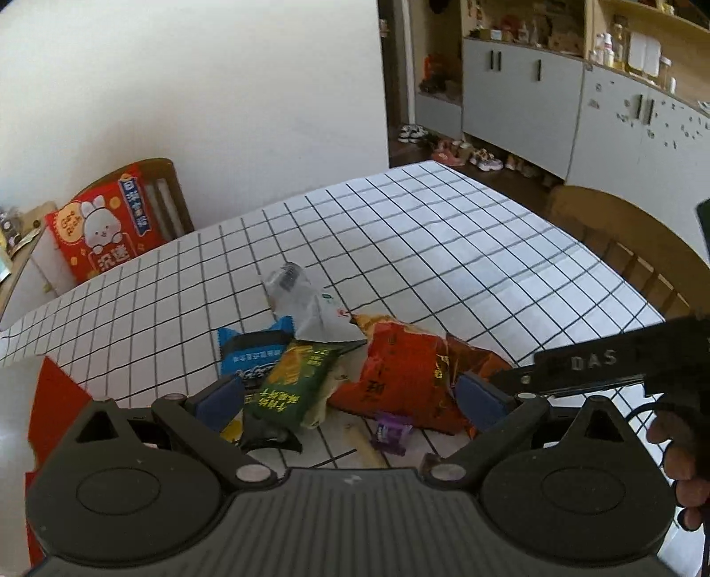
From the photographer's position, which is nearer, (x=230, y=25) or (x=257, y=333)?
(x=257, y=333)

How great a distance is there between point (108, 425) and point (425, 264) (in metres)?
0.365

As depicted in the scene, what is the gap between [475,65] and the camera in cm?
176.4

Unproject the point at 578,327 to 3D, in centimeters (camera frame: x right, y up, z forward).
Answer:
(24.5, -3.3, 30.0)

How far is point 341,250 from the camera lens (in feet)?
1.388

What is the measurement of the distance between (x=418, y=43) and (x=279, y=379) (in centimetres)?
297.0

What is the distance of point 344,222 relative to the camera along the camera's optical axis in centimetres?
47.0

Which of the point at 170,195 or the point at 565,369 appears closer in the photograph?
the point at 565,369

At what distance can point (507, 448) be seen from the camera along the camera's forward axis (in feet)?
0.219

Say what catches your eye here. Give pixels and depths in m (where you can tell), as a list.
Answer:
- red box [53, 400]
- white wrapper [302, 298]: 0.324 m
- checked tablecloth [422, 231]: 0.438 m
- red rabbit cushion [102, 231]: 0.763 m
- wooden chair [160, 200]: 0.893 m
- purple sweet [391, 437]: 0.230 m

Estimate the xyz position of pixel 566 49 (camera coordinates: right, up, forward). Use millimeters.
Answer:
(1233, 1424, 1203)

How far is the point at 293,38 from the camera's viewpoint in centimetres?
81.4

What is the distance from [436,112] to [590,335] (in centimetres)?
264.3

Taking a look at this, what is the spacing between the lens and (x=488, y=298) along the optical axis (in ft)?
1.124

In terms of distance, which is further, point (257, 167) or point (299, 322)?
point (257, 167)

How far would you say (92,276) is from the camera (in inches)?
31.06

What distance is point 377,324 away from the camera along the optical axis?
25.7 cm

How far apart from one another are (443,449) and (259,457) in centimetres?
14.9
